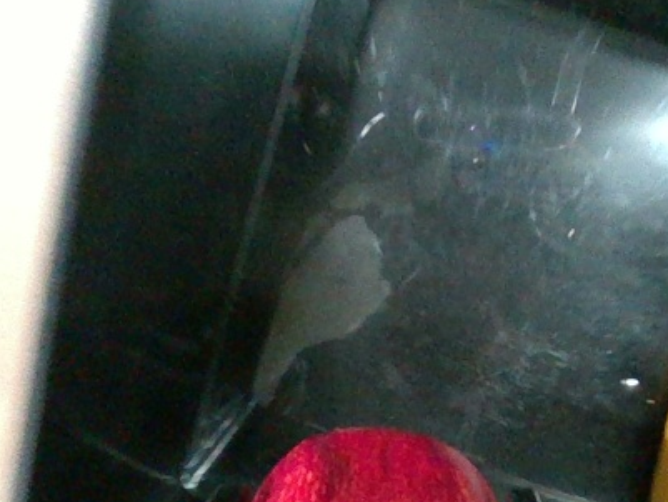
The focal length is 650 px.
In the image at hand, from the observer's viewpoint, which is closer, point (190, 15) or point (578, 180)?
point (190, 15)

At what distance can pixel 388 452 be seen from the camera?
5.85 inches

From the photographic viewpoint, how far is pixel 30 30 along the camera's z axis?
254 mm

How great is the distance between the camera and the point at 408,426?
245mm

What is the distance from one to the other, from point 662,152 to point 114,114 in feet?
0.535

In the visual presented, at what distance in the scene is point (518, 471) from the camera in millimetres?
237

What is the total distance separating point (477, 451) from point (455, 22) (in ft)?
0.506

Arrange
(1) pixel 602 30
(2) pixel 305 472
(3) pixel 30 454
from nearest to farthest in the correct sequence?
(2) pixel 305 472 < (3) pixel 30 454 < (1) pixel 602 30

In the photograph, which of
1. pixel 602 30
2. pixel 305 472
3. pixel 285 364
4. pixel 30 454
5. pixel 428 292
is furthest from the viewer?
pixel 285 364

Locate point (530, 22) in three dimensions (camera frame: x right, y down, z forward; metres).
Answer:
(0.063, -0.073, 0.205)

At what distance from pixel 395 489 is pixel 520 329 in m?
0.107

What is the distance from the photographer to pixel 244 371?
259 mm

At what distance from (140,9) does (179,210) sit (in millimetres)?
63

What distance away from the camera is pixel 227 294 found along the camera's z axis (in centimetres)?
25.1

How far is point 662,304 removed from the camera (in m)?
0.211

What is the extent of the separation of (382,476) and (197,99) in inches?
4.52

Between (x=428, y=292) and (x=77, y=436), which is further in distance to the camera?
(x=428, y=292)

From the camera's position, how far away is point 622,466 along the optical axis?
0.741 ft

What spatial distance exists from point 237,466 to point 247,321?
0.065 m

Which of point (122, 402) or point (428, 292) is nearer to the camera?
point (122, 402)

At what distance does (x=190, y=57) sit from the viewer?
179 mm

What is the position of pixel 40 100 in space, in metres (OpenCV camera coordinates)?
(-0.108, -0.055, 0.259)

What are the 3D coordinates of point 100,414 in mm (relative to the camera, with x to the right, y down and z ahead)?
(-68, 48, 195)
